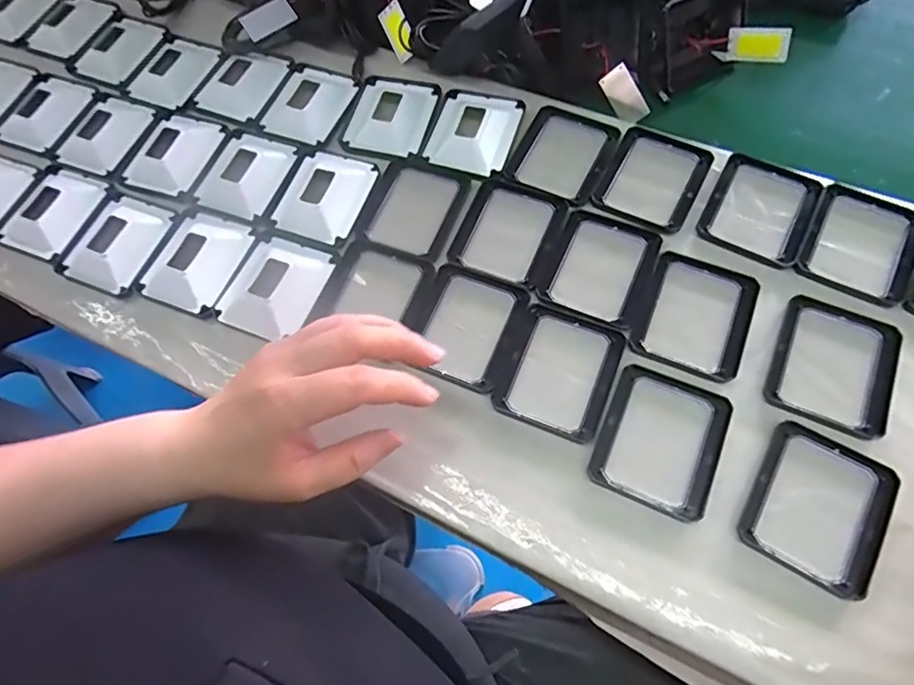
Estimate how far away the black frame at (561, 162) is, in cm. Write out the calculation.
Edges: (583, 117), (544, 192)
Actual size ~ 6.5 cm
Size in the image = sqrt((583 - 544)**2 + (192 - 117)**2) = 85 px
Focal length ~ 540 px
Depth = focal length * actual size / size in the image = 540 * 6.5 / 85 = 41.3 cm
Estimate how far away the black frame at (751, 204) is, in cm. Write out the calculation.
Edges: (713, 191), (806, 228)
Actual size ~ 7.1 cm
Size in the image = sqrt((806 - 713)**2 + (228 - 191)**2) = 100 px
Depth = focal length * actual size / size in the image = 540 * 7.1 / 100 = 38.3 cm
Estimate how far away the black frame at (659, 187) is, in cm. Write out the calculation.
Edges: (670, 138), (632, 222)
Actual size ~ 6.9 cm
Size in the image = sqrt((670 - 632)**2 + (222 - 138)**2) = 92 px
Depth = focal length * actual size / size in the image = 540 * 6.9 / 92 = 40.5 cm
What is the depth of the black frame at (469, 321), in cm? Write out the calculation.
Edges: (488, 277), (444, 379)
Actual size ~ 7.5 cm
Size in the image = sqrt((488 - 444)**2 + (379 - 277)**2) = 111 px
Depth = focal length * actual size / size in the image = 540 * 7.5 / 111 = 36.5 cm
